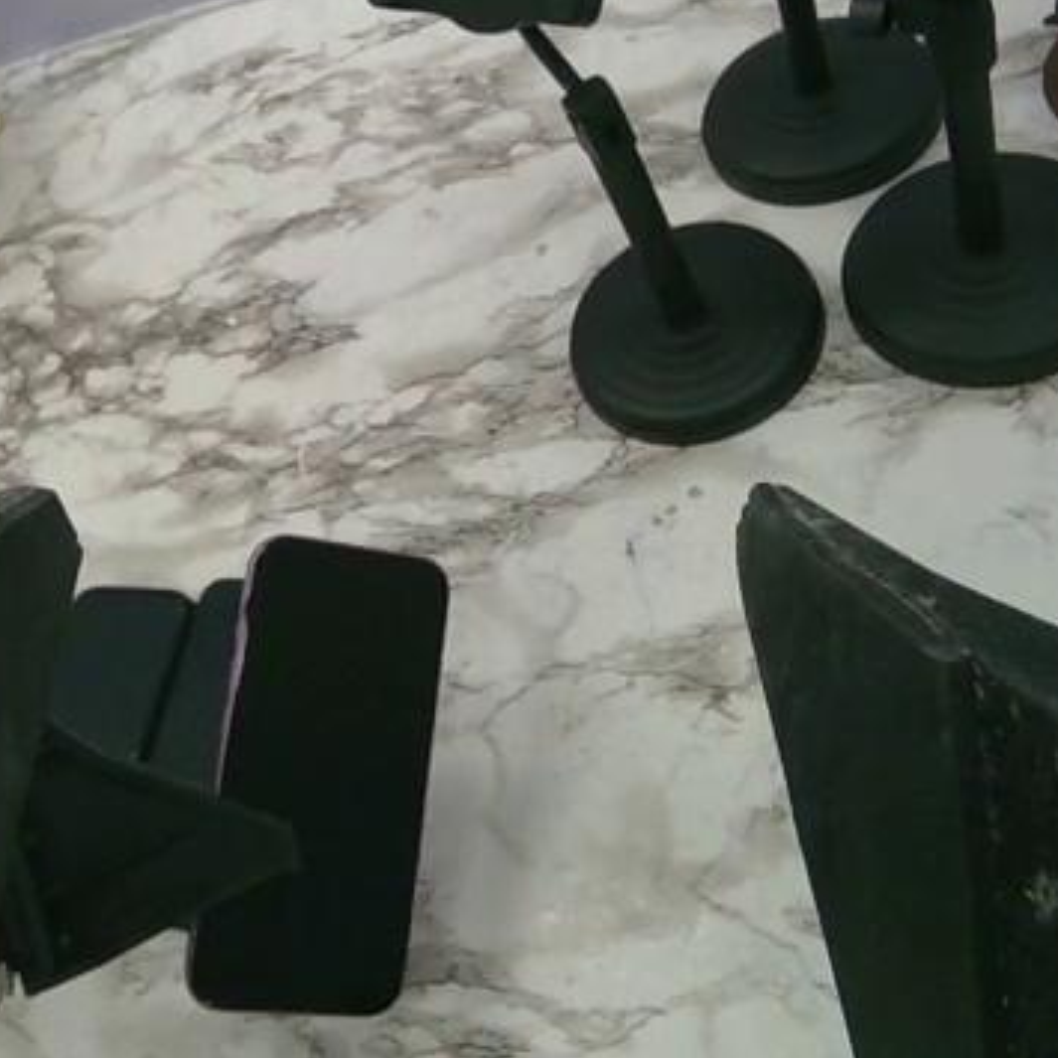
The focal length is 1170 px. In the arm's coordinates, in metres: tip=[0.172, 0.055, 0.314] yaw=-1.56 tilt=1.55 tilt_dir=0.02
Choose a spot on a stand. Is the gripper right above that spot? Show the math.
Stand: at (695, 338)
Spot straight below the gripper: (820, 978)
Error right in the image ≈ 0.001 m
Error up in the image ≈ 0.245 m
Image right, in the arm's axes = (cos(yaw), sin(yaw)) = (cos(-1.56), sin(-1.56)) = (0.011, -1.000)
Image up, in the arm's axes = (-sin(yaw), cos(yaw)) = (1.000, 0.011)
Move = error right * image right + error up * image up = 0.001 * (0.011, -1.000) + 0.245 * (1.000, 0.011) = (0.245, 0.002) m
Target = tip + move = (0.172, 0.055) + (0.245, 0.002) = (0.417, 0.057) m
Distance to move = sqrt(0.245^2 + 0.002^2) = 0.245 m
Lined up (within 0.02 m)? 0.245 >= 0.02, so no
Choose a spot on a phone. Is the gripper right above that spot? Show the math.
Phone: at (338, 648)
Spot straight below the gripper: (820, 978)
Error right in the image ≈ -0.123 m
Error up in the image ≈ 0.093 m
Image right, in the arm's axes = (cos(yaw), sin(yaw)) = (cos(-1.56), sin(-1.56)) = (0.011, -1.000)
Image up, in the arm's axes = (-sin(yaw), cos(yaw)) = (1.000, 0.011)
Move = error right * image right + error up * image up = -0.123 * (0.011, -1.000) + 0.093 * (1.000, 0.011) = (0.092, 0.124) m
Target = tip + move = (0.172, 0.055) + (0.092, 0.124) = (0.264, 0.179) m
Distance to move = sqrt(0.092^2 + 0.124^2) = 0.154 m
Lined up (within 0.02 m)? 0.154 >= 0.02, so no
